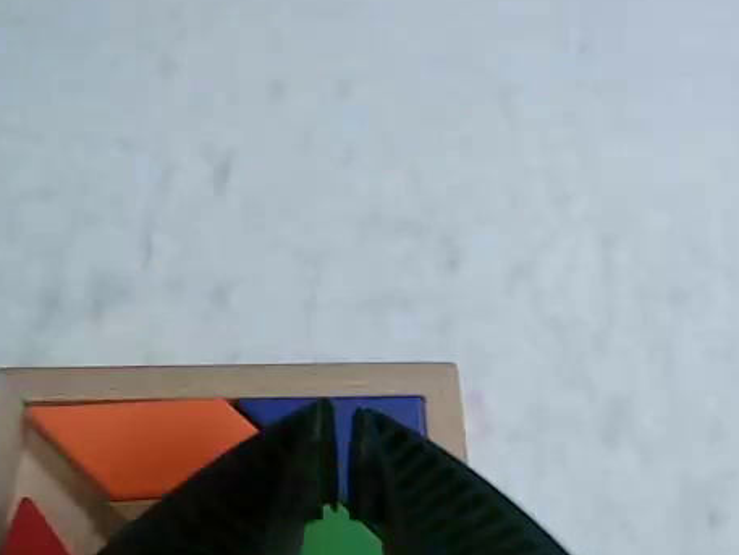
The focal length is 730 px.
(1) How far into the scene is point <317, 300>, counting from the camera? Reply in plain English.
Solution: The camera is 0.225 m from point <317, 300>.
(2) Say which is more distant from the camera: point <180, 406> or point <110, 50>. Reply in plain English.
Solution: Point <110, 50> is the farther one.
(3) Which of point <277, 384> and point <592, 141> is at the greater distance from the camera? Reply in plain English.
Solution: Probably point <592, 141>.
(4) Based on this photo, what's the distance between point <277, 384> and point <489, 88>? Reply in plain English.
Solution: It's about 0.145 m.
